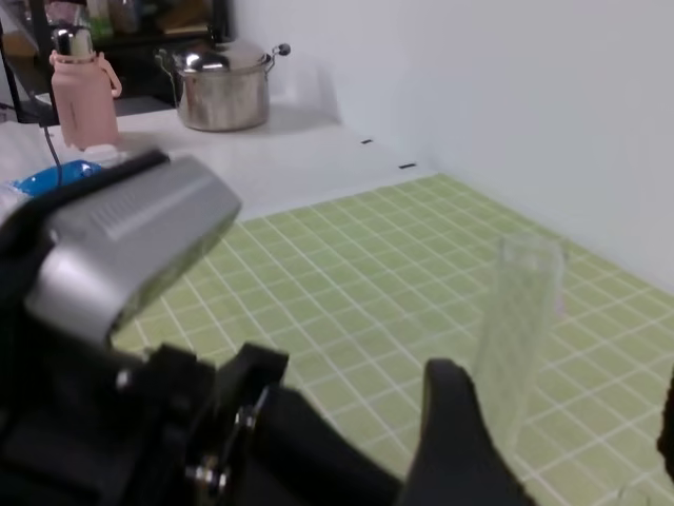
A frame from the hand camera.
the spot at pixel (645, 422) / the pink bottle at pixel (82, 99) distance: 106.5 centimeters
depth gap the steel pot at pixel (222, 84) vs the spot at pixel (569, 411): 69.0 centimeters
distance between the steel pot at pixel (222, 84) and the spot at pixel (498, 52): 58.7 centimeters
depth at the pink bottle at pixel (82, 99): 120.1 centimeters
